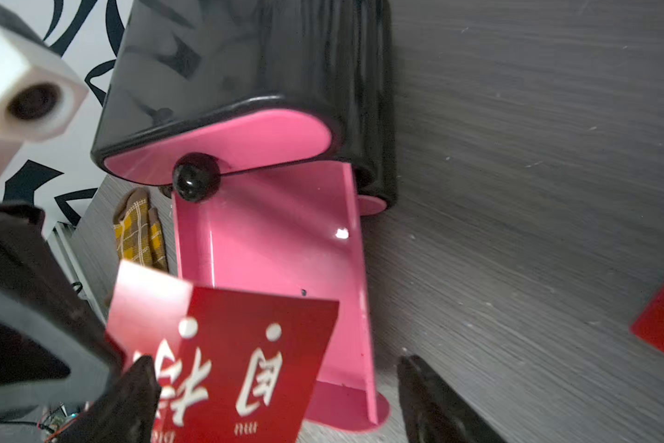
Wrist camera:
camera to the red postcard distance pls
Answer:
126 millimeters, roughly.
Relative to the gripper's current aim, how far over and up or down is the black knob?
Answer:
56 millimeters left and 15 millimeters up, roughly.
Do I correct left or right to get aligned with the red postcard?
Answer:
For the red postcard, it's left.
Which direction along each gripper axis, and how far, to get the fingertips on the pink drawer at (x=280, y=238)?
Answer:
It's 8 millimeters left, 62 millimeters down and 155 millimeters forward in the gripper's frame.
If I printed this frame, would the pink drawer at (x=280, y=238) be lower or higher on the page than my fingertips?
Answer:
The pink drawer at (x=280, y=238) is higher in the frame.
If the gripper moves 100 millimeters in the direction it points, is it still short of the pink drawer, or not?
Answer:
yes
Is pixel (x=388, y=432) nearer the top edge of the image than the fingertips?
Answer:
No.
